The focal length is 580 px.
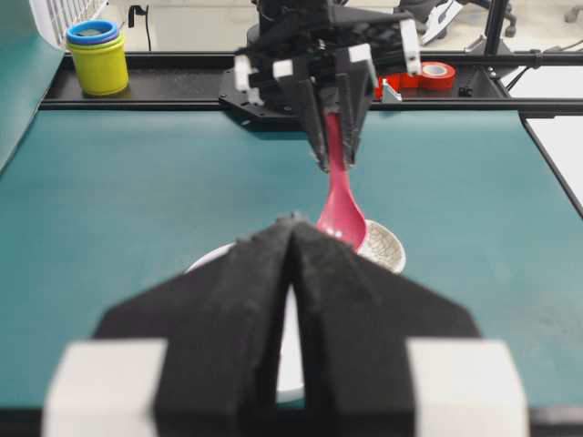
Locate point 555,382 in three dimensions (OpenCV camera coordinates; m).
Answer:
(0.161, 0.099, 0.338)

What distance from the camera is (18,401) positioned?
327mm

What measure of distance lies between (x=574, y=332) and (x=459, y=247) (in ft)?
0.334

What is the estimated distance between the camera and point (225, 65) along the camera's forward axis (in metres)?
0.717

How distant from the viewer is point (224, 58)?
717mm

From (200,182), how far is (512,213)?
0.870 ft

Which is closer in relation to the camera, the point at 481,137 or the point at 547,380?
the point at 547,380

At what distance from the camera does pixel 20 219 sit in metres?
0.466

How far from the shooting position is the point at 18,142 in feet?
1.857

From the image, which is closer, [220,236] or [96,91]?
[220,236]

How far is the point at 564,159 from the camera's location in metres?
0.548

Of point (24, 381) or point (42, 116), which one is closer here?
point (24, 381)

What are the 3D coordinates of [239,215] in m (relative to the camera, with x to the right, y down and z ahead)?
(-0.034, 0.001, 0.472)

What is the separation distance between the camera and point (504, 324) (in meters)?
0.376

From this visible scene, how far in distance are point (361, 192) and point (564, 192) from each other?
17.7cm

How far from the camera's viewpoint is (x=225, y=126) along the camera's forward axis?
0.599m

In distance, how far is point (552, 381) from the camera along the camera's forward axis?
1.109ft

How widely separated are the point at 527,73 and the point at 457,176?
283 mm

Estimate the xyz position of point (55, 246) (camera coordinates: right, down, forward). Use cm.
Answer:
(-17.2, 2.5, 43.9)

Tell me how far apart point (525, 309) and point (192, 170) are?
0.300 m

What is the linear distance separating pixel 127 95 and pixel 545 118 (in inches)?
18.04
